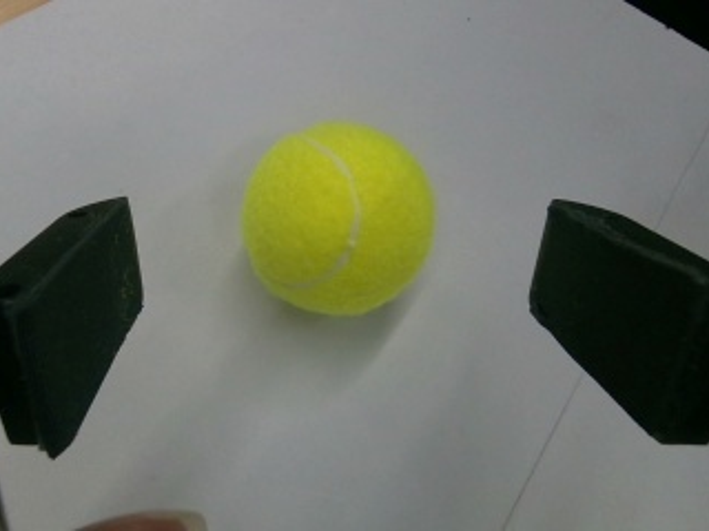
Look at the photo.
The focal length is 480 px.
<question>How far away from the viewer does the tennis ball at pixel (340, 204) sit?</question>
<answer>0.138 m</answer>
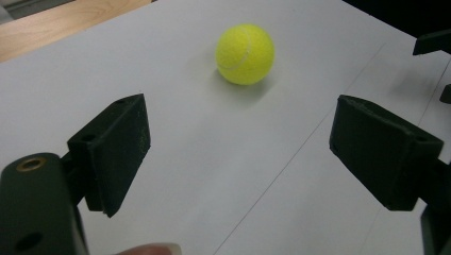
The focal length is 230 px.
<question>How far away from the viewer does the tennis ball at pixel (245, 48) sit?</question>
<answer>0.231 m</answer>
